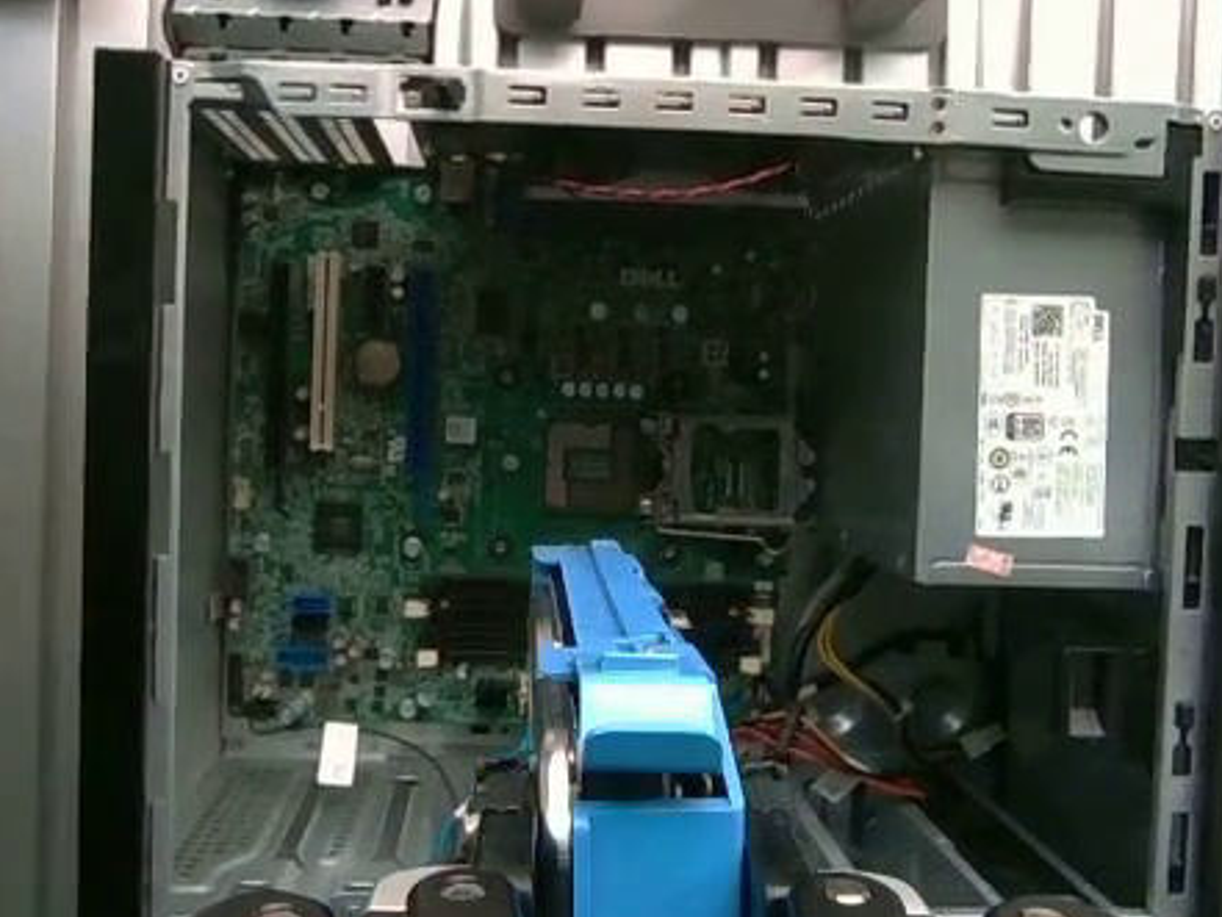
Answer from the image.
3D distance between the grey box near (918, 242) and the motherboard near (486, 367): 0.198 m
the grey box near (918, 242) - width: 0.131 m
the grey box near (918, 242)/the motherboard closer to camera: the grey box
